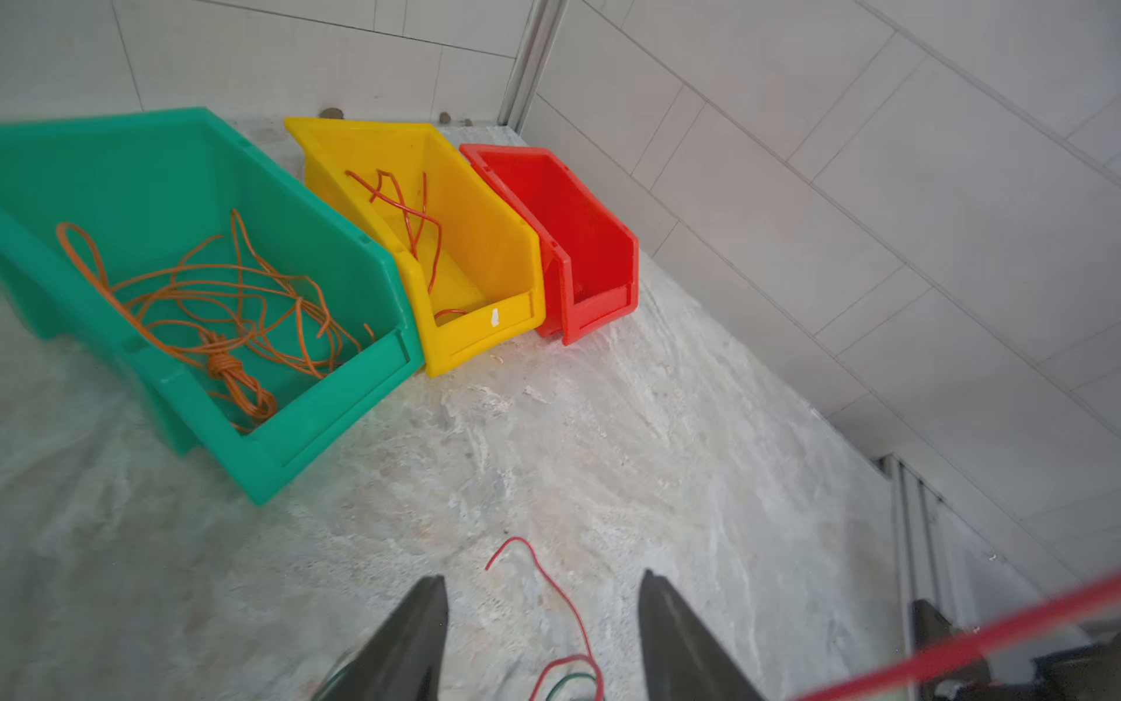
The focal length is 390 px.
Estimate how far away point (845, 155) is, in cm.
43.3
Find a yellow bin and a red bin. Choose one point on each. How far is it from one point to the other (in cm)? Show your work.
Yellow bin: at (488, 271), depth ≈ 33.2 cm
Red bin: at (589, 249), depth ≈ 39.9 cm
Difference in the image plane ≈ 10.0 cm
Depth difference = 39.9 - 33.2 = 6.7 cm
Straight-line distance = sqrt(difference in the image plane^2 + depth difference^2) = sqrt(10.0^2 + 6.7^2) = 12.0 cm
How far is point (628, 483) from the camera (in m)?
0.305
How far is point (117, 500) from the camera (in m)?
0.174
